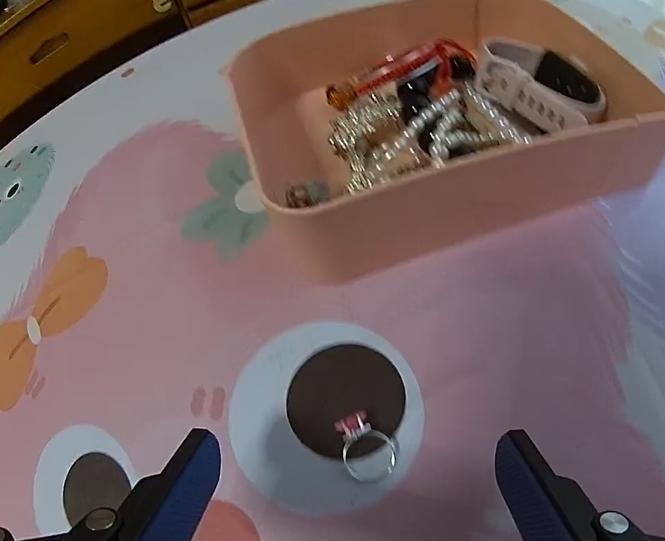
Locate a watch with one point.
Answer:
(546, 82)

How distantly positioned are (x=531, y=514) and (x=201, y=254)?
16.0 centimetres

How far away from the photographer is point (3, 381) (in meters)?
0.169

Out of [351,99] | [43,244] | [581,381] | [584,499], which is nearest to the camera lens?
[584,499]

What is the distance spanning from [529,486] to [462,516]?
0.041 m

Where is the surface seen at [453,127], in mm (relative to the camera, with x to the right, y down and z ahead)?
(48, -59, 159)

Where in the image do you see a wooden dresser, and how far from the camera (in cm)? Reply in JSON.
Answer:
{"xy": [97, 35], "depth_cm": 58.8}

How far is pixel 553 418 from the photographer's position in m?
0.121

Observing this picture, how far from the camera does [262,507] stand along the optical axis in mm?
123

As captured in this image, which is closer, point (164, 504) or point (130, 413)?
point (164, 504)

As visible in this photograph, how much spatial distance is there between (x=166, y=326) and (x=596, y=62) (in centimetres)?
23.8

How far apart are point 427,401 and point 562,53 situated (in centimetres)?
19.6

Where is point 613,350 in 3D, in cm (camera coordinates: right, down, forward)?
(10.4, 2.6, 12.8)

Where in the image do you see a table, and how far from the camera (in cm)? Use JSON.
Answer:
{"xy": [491, 341], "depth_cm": 13.9}

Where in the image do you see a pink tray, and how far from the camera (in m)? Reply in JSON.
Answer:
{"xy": [423, 232], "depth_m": 0.147}

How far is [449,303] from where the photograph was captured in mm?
149

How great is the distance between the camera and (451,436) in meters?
0.125

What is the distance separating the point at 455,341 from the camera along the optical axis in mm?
141

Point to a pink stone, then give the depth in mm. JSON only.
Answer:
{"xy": [367, 450], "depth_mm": 128}

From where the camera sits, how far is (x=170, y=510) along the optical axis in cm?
7.6

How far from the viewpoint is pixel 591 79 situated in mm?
157
